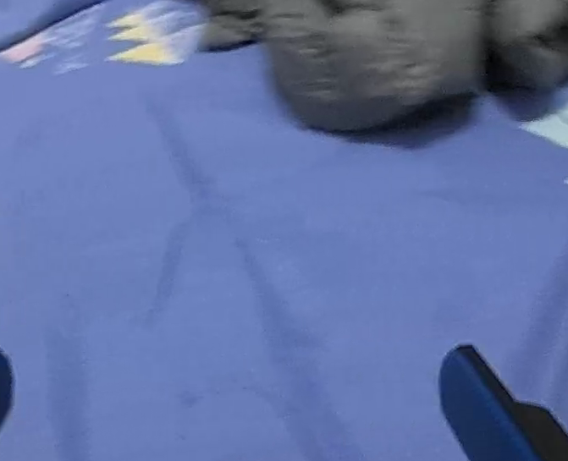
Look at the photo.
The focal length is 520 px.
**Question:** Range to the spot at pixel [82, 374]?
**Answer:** 0.257 meters

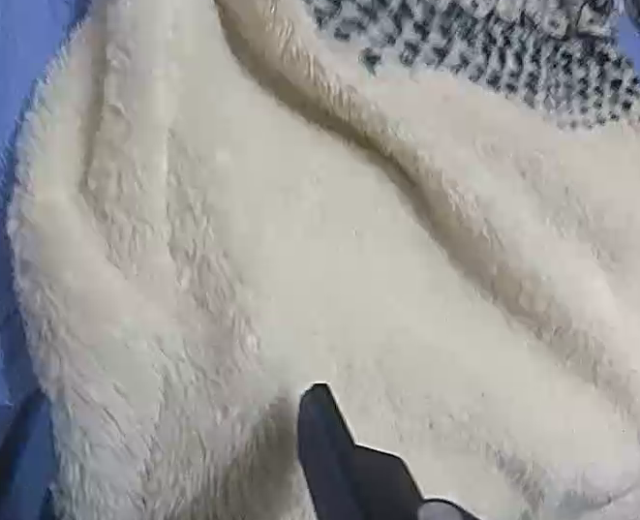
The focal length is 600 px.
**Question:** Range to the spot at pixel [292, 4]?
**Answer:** 0.177 meters

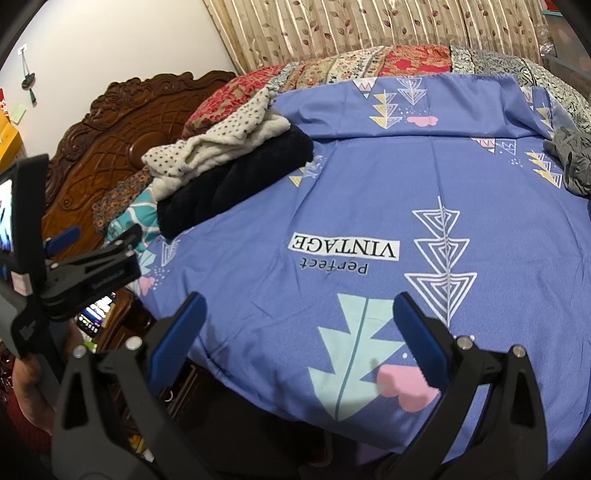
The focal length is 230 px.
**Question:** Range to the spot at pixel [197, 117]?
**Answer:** 0.833 meters

